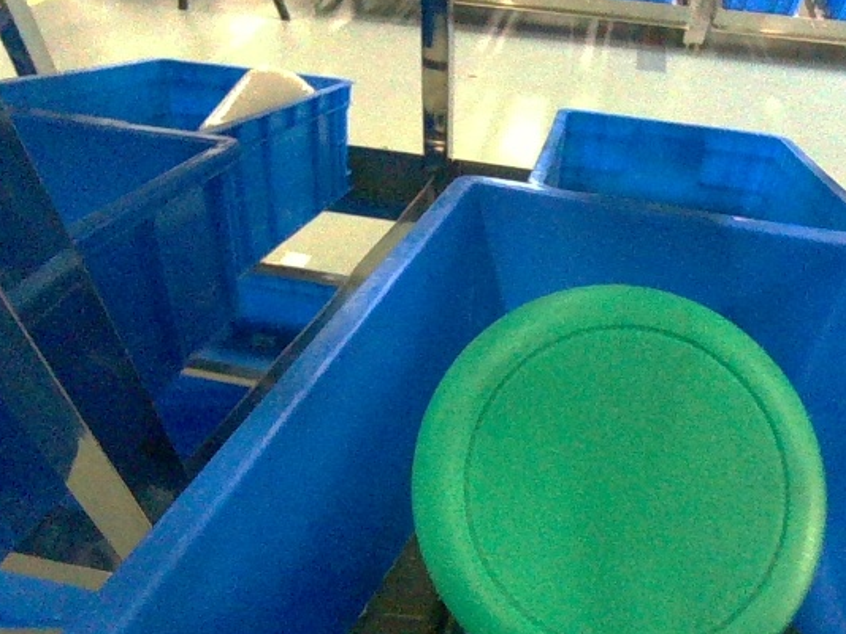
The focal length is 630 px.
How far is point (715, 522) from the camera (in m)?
0.064
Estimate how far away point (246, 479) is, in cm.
24.2
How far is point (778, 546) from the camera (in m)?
0.063
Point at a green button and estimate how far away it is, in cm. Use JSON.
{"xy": [618, 493], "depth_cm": 6.6}
